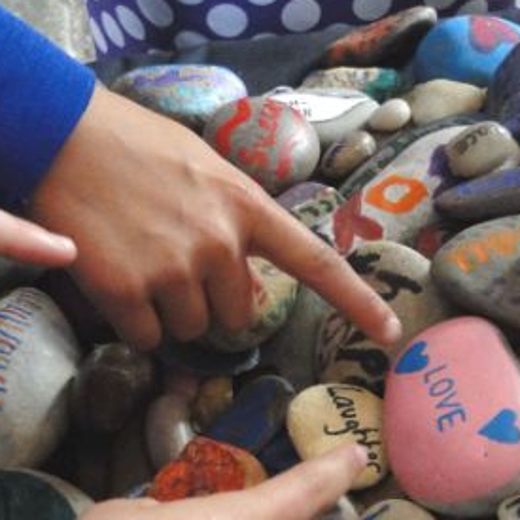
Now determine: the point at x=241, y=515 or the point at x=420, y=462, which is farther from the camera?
My answer is the point at x=420, y=462.

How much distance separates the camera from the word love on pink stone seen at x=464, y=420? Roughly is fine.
I'd say 21 inches.

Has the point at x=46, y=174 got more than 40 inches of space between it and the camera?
no

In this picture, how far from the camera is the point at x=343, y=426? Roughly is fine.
It's roughly 22 inches from the lens.

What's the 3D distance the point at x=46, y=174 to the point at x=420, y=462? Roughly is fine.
Just about 6 inches.

